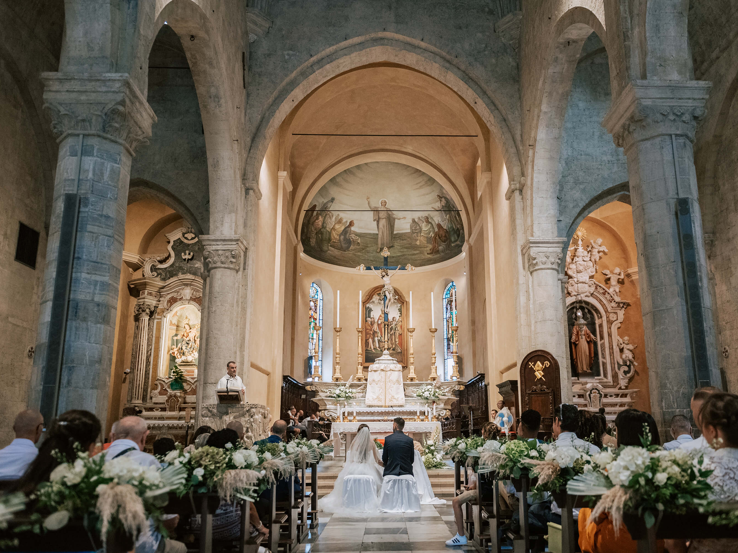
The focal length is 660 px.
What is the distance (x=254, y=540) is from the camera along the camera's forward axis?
4972 millimetres

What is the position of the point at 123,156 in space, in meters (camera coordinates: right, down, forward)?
(-2.56, -1.25, 6.93)

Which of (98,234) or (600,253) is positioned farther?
(600,253)

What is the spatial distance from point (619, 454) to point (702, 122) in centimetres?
1143

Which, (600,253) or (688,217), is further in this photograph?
(600,253)

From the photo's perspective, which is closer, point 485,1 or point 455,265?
point 485,1

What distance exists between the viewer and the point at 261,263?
15062mm

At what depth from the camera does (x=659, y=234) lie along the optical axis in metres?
6.89

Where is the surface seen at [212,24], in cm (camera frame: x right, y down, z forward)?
(-250, -403, 1062)

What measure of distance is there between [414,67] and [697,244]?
30.5 feet

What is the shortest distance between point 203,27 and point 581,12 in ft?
18.7

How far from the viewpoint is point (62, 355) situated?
20.5 feet

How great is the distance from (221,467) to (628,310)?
1758 cm

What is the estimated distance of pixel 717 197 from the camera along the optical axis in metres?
12.9

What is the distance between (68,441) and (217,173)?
9.93m

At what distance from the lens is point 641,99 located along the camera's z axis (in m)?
7.07

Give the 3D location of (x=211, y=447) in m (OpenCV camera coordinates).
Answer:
(-1.01, 1.10, 4.27)

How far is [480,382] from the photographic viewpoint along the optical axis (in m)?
18.9

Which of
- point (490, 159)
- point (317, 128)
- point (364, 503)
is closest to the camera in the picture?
point (364, 503)

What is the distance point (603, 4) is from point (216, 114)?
6.84 metres

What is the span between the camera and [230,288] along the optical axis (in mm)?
12699

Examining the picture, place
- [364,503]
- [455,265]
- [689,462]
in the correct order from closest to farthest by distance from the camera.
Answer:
[689,462]
[364,503]
[455,265]

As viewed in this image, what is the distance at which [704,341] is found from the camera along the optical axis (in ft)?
21.5
